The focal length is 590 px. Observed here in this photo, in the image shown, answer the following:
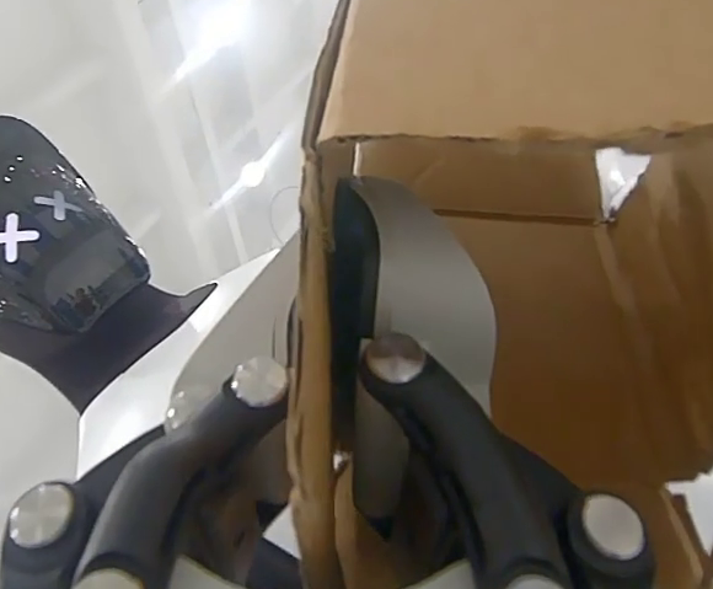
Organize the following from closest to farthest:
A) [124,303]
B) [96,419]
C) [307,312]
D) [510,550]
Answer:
[510,550]
[307,312]
[96,419]
[124,303]

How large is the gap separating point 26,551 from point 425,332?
0.063m

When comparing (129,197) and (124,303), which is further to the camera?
(129,197)

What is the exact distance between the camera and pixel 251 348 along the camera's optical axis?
0.098 m

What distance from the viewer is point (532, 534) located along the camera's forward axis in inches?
2.74

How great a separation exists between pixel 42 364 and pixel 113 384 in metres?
0.095

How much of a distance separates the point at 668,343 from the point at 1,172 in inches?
19.56

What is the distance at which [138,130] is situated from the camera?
4049mm

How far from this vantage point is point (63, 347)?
48.8 centimetres

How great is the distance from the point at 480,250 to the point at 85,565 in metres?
0.160

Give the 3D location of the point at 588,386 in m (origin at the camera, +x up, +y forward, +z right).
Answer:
(-0.025, 0.173, 0.066)

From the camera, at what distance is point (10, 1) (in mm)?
3186

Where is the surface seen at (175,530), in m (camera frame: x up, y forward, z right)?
(-0.027, 0.070, -0.020)

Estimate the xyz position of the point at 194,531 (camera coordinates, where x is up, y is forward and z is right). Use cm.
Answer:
(-2.9, 7.4, -1.9)

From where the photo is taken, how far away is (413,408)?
3.28 inches

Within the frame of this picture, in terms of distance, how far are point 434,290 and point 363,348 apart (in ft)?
0.050

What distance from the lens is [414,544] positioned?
90mm

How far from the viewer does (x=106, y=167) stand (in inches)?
156.20

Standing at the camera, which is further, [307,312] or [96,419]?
[96,419]

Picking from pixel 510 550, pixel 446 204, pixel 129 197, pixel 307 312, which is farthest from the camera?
pixel 129 197

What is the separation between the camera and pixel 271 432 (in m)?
0.085

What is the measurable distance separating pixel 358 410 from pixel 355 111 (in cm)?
4.5
